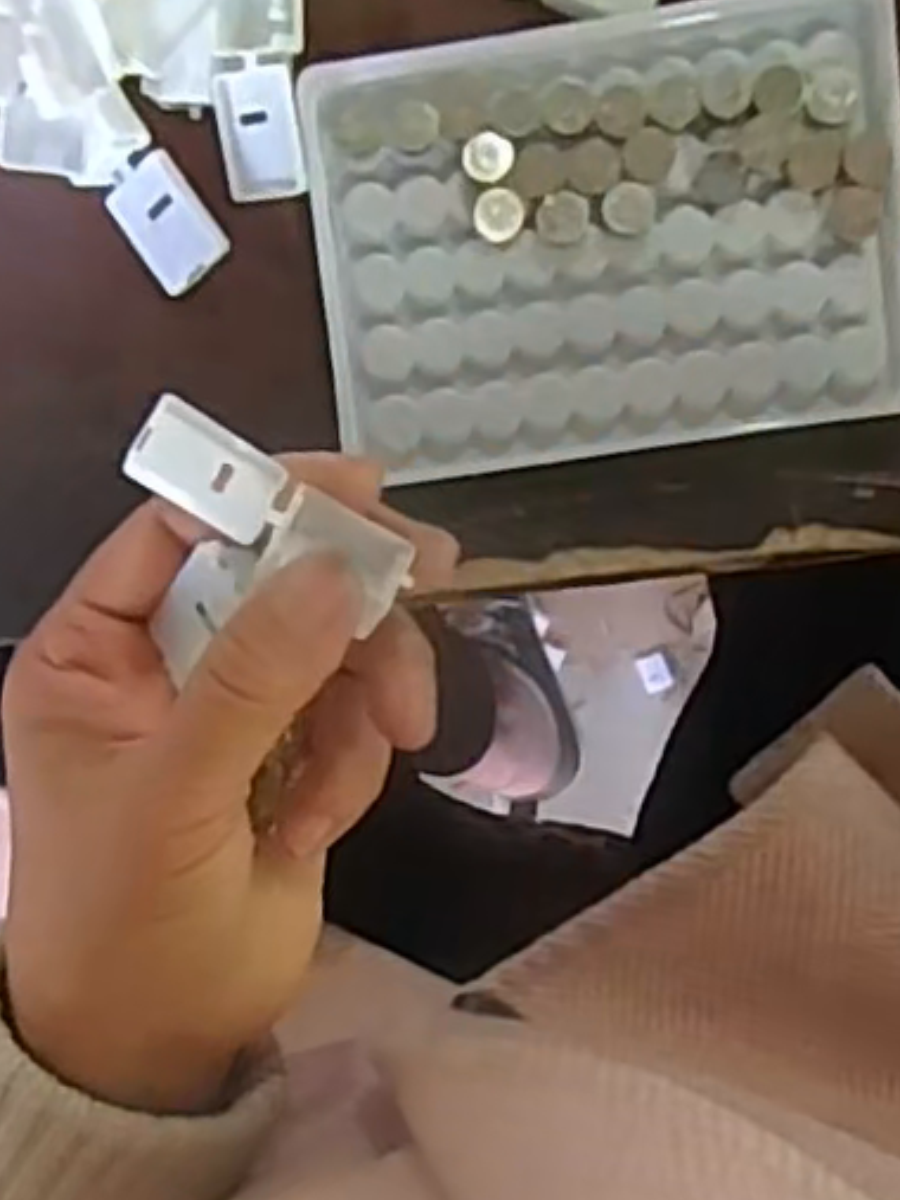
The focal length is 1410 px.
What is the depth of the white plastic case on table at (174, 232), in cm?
32.9
